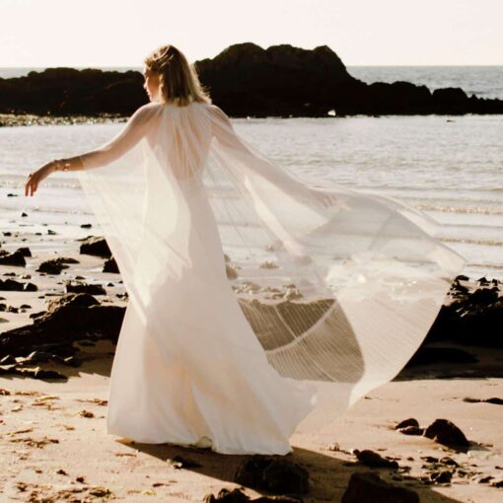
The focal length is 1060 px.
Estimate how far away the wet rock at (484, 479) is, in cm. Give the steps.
Edges: (472, 481), (494, 477)
Actual size ≈ 10.8 cm
Size in the image = √((494 − 472)² + (481 − 477)²) = 22 px
Depth = focal length × actual size / size in the image = 1060 × 10.8 / 22 = 520.4 cm
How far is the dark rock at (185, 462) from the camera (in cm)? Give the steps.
Edges: (171, 458), (199, 467)
Actual size ≈ 14.7 cm
Size in the image = √((199 − 171)² + (467 − 458)²) = 29 px
Depth = focal length × actual size / size in the image = 1060 × 14.7 / 29 = 537.3 cm
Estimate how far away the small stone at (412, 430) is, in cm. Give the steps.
Edges: (398, 430), (423, 431)
Actual size ≈ 14.1 cm
Size in the image = √((423 − 398)² + (431 − 430)²) = 25 px
Depth = focal length × actual size / size in the image = 1060 × 14.1 / 25 = 597.8 cm
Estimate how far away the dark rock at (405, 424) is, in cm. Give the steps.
Edges: (394, 427), (419, 425)
Actual size ≈ 14.6 cm
Size in the image = √((419 − 394)² + (427 − 425)²) = 25 px
Depth = focal length × actual size / size in the image = 1060 × 14.6 / 25 = 619.0 cm
